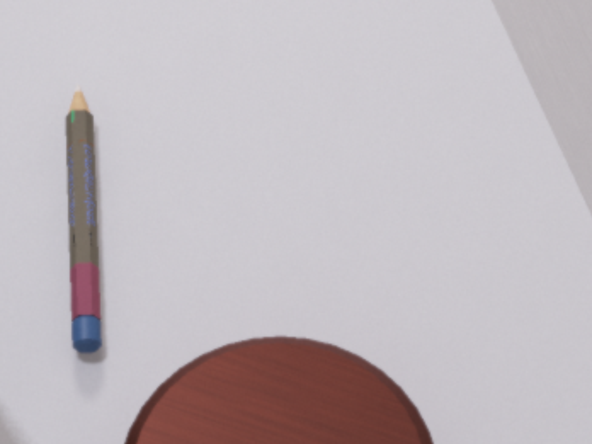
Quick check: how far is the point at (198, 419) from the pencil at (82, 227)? 86 mm
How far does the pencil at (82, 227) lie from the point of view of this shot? 587 mm
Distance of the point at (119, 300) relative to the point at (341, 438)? 93 mm
